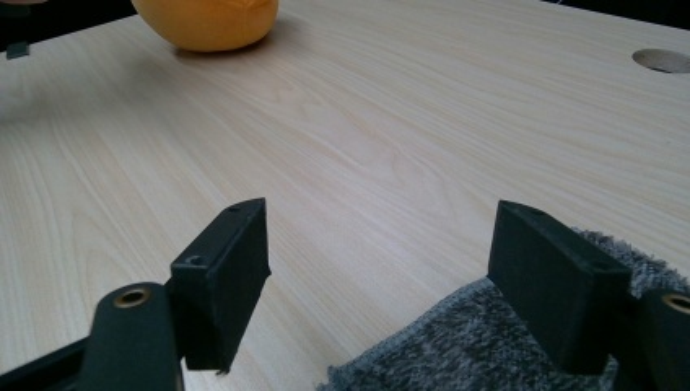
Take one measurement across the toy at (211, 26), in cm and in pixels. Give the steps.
True span ≈ 12.2 cm
Edge pixels: (150, 26), (272, 26)
Span in pixels = 272 - 150 = 122 px
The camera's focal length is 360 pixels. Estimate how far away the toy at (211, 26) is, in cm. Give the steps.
Depth = focal length · true span / span in pixels = 360 · 12.2 / 122 = 36.0 cm
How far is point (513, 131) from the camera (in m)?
0.256
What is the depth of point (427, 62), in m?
0.340
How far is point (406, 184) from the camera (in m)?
0.224
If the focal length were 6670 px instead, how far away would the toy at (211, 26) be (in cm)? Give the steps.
Depth = focal length · true span / span in pixels = 6670 · 12.2 / 122 = 667.0 cm
